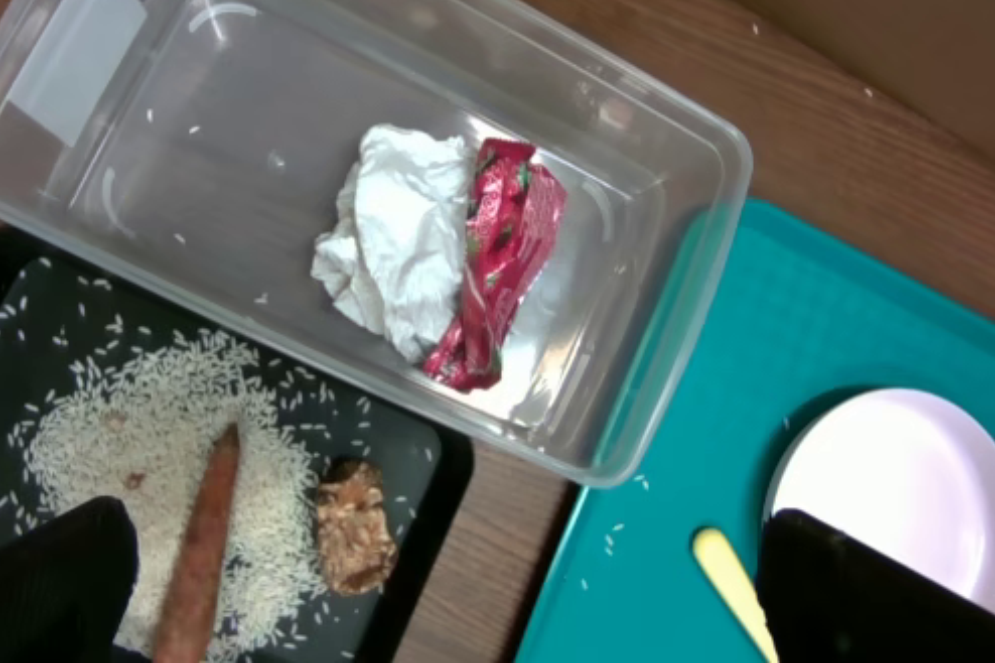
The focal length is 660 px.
Query: Pick the item nearer the photo's left edge: the orange-brown carrot stick @ 186,629 or the yellow spoon @ 714,551?
Result: The orange-brown carrot stick.
Query: Does dragging the orange-brown carrot stick @ 186,629 rightward take it away from the middle of the image?
Result: No.
Query: Hooking the white plate @ 897,470 and towing it rightward across the picture would take it which way, toward the centre or away from the centre?
Result: Away from the centre.
Query: Would turning the camera right reduce the error in centring the white plate @ 897,470?
Result: Yes.
